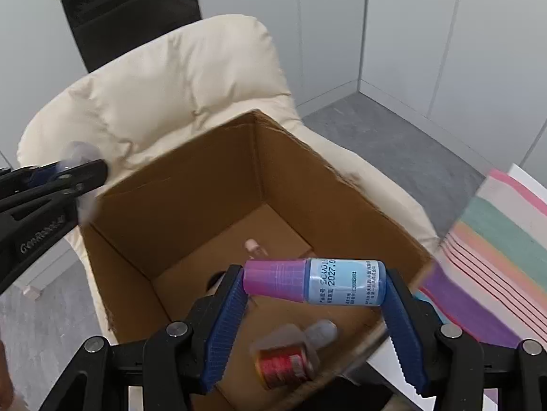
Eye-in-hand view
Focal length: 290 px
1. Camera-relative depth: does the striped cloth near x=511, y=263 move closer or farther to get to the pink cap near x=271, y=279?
closer
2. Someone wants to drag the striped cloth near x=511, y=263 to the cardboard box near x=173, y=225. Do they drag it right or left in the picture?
left
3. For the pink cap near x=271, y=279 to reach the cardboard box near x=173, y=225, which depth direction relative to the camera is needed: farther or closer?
farther
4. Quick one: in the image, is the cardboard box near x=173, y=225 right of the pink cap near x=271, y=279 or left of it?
left
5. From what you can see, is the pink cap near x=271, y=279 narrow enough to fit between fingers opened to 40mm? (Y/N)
Y
